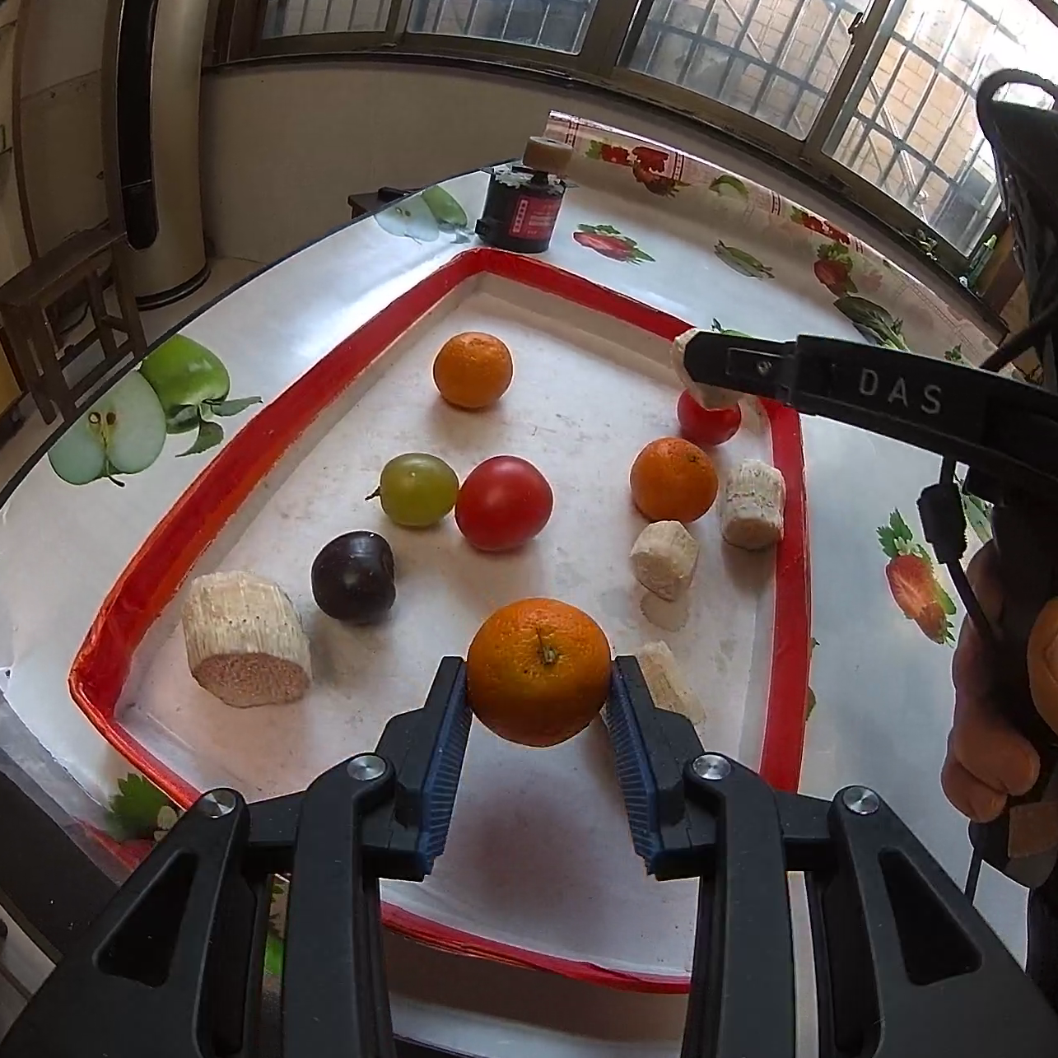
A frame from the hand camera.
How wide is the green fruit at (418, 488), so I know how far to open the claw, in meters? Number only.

0.03

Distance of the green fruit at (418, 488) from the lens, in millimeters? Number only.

166

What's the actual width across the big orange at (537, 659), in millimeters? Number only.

33

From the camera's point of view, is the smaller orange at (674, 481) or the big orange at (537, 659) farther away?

smaller orange

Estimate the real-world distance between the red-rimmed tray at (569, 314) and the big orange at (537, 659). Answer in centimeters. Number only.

24

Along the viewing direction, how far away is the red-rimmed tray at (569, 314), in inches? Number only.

11

